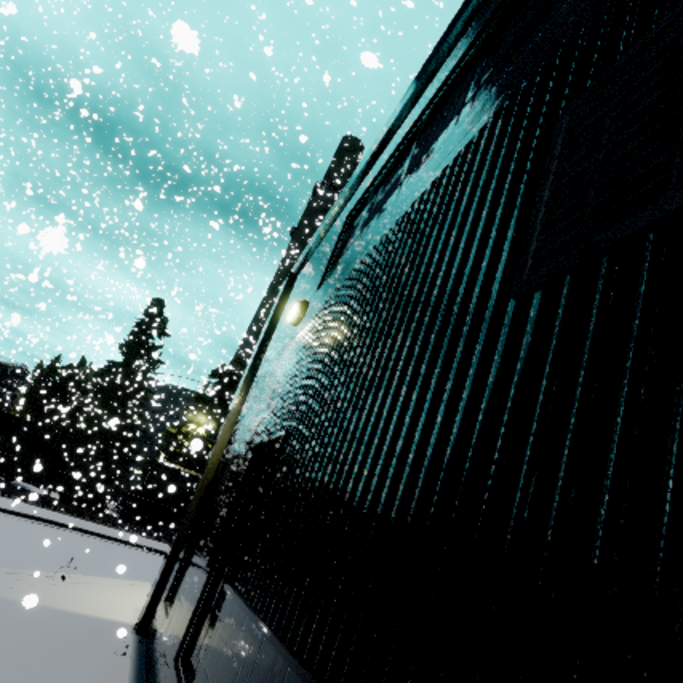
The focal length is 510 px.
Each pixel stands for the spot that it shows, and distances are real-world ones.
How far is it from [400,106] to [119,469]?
36.0 meters

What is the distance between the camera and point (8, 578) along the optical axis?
389 inches

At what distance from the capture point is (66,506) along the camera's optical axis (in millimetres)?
32598

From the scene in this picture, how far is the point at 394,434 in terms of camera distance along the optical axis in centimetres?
259

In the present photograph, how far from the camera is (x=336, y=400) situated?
393 cm

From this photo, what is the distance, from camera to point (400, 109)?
6.97 metres

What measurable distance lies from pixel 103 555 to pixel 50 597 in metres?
11.1

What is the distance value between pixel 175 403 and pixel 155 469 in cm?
1488

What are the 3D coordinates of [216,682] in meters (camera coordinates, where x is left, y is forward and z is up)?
(0.89, 3.51, -2.47)

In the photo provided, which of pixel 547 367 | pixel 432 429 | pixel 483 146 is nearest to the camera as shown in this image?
pixel 547 367

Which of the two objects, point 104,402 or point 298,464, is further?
point 104,402

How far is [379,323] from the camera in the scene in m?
3.78

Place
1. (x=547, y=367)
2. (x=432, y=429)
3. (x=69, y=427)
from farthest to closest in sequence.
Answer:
(x=69, y=427) > (x=432, y=429) > (x=547, y=367)

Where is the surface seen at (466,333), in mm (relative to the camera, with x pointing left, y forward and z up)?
(-585, 2348, 32)

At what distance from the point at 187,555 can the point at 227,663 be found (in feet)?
19.3

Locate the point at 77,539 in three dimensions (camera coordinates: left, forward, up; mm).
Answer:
(11075, 21589, -8440)

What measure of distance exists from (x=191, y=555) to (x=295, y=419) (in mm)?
5316

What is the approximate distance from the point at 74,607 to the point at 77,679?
3.81m

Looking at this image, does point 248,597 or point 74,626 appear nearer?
point 248,597

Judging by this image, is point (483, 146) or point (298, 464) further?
point (298, 464)

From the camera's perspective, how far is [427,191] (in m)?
4.22

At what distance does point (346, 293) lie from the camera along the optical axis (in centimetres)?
551

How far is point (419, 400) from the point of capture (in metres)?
2.48
